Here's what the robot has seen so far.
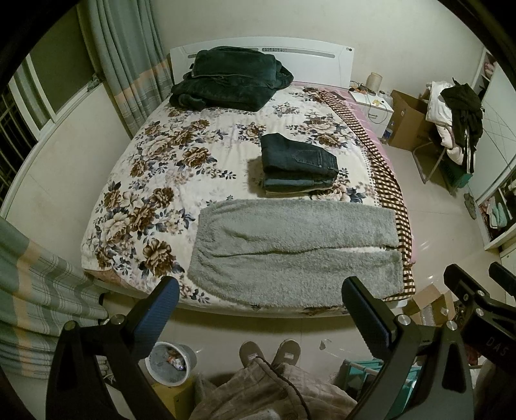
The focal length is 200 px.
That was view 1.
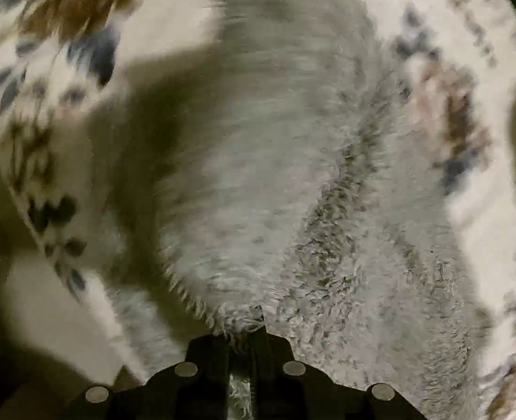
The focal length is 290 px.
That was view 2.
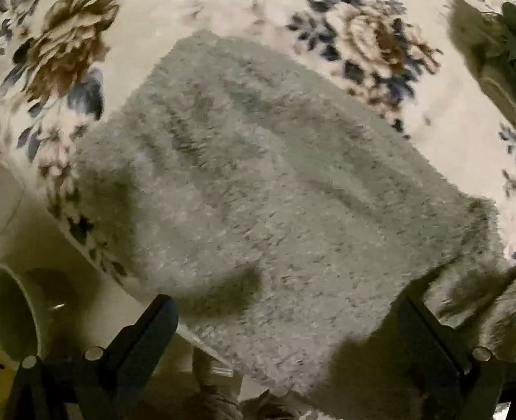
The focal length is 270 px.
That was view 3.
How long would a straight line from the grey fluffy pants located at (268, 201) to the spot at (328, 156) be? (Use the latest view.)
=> 6.4 cm
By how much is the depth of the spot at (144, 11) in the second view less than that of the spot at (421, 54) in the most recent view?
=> 8.4 cm
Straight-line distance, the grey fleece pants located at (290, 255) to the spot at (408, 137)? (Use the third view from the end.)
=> 218.6 cm
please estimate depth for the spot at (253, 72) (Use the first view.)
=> 128.9 cm
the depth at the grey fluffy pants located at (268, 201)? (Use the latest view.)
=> 21.9 cm
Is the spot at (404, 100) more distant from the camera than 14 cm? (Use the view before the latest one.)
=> yes
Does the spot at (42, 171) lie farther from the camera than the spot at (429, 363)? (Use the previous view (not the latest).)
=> no
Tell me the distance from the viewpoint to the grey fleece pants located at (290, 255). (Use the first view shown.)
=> 75.4 cm
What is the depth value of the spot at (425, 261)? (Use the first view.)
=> 121.5 cm
